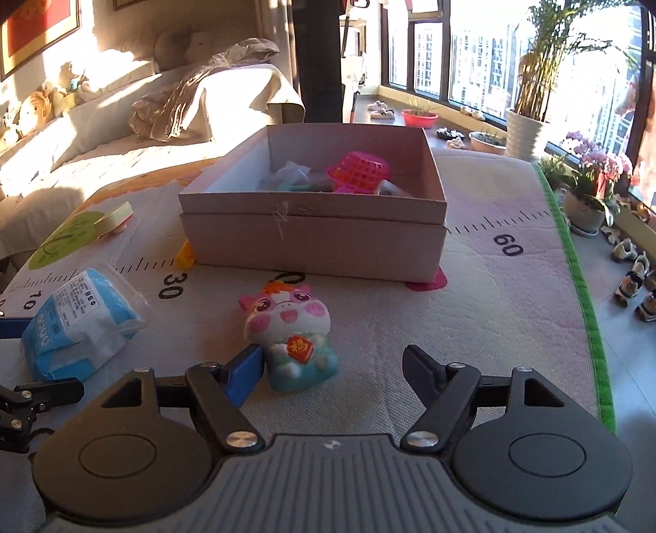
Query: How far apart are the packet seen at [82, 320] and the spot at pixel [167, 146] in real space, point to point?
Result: 92.1cm
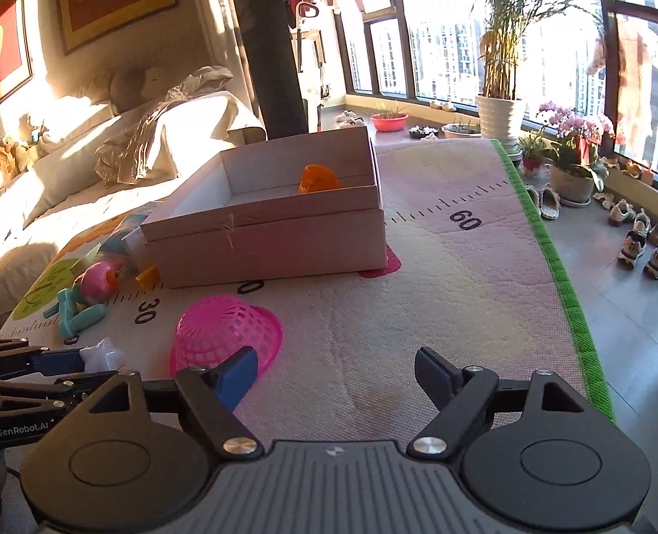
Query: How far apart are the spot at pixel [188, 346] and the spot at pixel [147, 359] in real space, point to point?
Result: 7.1cm
